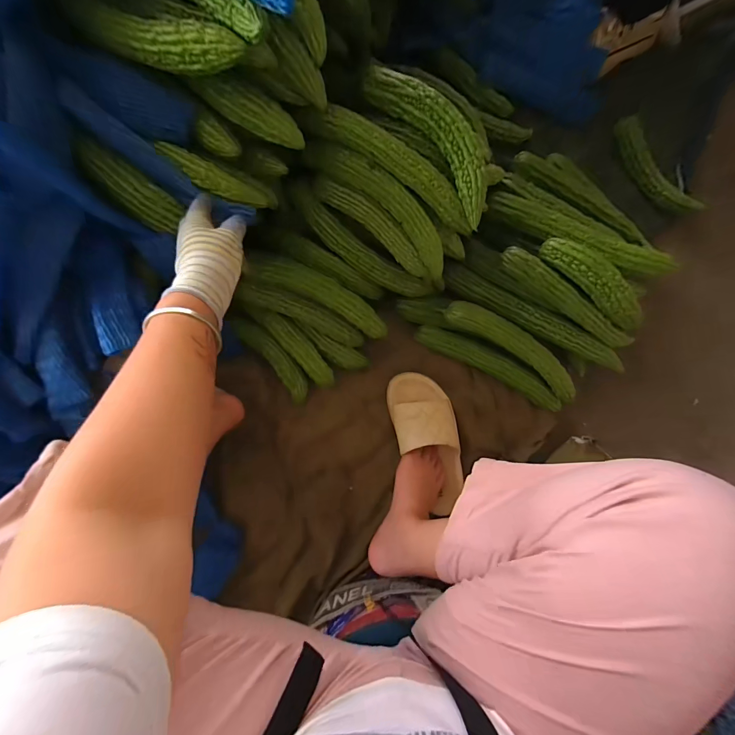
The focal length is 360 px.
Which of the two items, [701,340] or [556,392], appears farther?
[701,340]

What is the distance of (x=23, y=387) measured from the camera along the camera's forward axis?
0.469 meters

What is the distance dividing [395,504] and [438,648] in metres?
0.201

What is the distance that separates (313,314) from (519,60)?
0.603 meters

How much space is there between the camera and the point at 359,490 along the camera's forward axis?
0.623 m

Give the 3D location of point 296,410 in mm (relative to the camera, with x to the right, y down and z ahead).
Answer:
(-123, 74, 615)

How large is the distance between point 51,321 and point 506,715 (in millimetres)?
646

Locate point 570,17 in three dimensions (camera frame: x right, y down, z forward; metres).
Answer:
(0.361, -0.623, 0.632)

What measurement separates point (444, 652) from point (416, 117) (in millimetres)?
622

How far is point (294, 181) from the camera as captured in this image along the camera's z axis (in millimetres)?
543

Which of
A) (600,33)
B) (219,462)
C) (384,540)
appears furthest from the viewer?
(600,33)

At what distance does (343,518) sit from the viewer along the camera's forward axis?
61.1cm

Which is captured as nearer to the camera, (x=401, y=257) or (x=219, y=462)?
(x=401, y=257)

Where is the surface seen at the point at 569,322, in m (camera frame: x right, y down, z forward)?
(0.334, -0.074, 0.586)

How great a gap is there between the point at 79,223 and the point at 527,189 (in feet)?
2.099

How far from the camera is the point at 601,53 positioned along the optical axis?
64.8 centimetres

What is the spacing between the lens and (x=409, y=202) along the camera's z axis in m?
0.494

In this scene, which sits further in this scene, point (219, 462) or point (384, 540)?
point (219, 462)

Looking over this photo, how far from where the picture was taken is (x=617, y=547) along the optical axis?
11.15 inches

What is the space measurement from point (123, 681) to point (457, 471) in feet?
1.730

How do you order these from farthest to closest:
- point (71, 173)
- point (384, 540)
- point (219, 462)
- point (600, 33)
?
point (600, 33) → point (219, 462) → point (384, 540) → point (71, 173)

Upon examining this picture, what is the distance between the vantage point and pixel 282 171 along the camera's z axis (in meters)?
0.478

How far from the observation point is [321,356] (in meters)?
0.613
